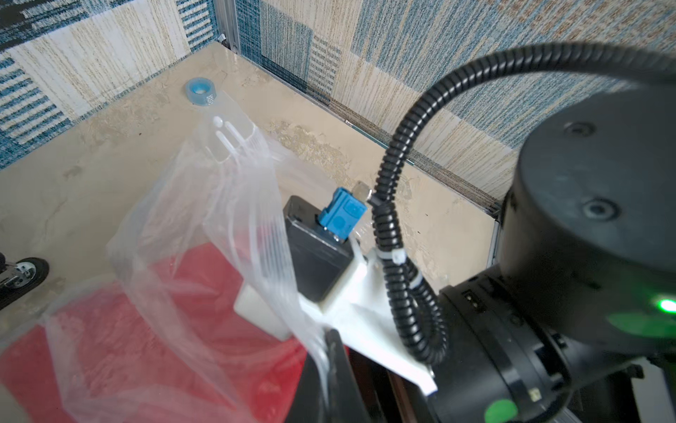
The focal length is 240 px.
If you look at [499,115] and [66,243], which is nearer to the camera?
[66,243]

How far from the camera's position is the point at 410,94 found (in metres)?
0.447

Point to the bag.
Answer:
(205, 205)

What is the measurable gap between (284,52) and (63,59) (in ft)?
1.217

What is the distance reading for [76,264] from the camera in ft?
1.002

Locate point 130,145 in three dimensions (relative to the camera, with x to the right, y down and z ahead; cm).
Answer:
(-32.4, -9.4, 39.1)

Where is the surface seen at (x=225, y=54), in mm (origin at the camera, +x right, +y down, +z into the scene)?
(-224, -314, 524)

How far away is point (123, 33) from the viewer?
0.396 meters

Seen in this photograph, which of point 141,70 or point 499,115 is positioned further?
point 141,70

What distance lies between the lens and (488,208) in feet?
1.708

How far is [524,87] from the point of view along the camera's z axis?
1.128ft

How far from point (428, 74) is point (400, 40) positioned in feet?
0.233

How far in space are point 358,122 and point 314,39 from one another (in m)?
0.184

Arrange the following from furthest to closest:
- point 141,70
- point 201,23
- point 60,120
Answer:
1. point 201,23
2. point 141,70
3. point 60,120

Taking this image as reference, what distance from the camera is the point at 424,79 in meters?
0.415

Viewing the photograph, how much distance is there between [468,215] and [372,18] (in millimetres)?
376

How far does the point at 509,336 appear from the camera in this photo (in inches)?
4.21

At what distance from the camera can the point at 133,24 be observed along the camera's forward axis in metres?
0.402
